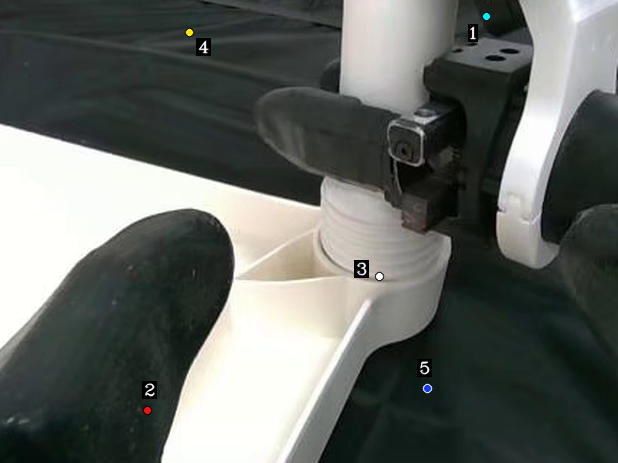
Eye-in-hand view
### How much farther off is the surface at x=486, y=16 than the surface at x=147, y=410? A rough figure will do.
Looks like 0.09 metres.

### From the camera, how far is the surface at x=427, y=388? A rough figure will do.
It's about 0.24 metres away.

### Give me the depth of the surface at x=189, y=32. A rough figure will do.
Approximately 0.46 metres.

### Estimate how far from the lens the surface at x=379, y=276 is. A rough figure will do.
0.23 metres, roughly.

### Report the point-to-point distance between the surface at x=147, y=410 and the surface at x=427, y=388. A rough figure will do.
0.18 metres or so.

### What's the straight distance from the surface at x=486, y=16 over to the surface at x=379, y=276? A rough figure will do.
Looks like 0.11 metres.

